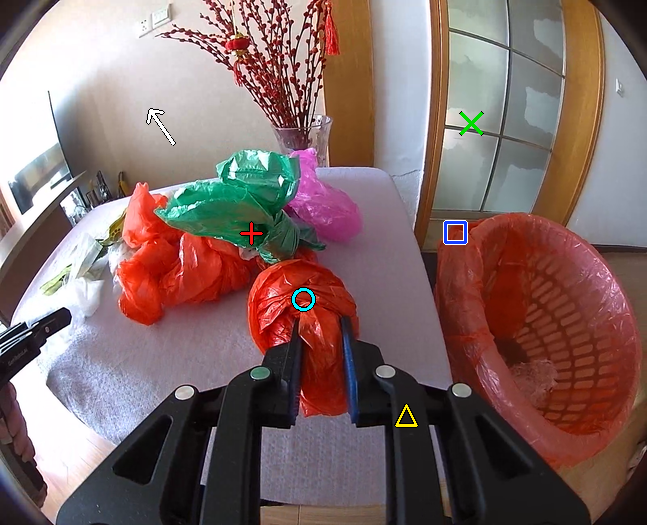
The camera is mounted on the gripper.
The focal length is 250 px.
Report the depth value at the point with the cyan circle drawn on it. 12.1 cm.
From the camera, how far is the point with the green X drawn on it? 92.9 cm.
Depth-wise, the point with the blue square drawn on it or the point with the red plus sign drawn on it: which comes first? The point with the red plus sign drawn on it.
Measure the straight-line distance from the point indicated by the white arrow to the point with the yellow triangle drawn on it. 114.3 cm.
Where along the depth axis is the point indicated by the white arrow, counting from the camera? 67.5 cm.
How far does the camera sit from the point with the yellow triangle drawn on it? 5.7 cm.
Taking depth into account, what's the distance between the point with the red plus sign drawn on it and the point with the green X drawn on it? 129.7 cm.
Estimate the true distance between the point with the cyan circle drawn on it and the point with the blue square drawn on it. 17.7 cm.
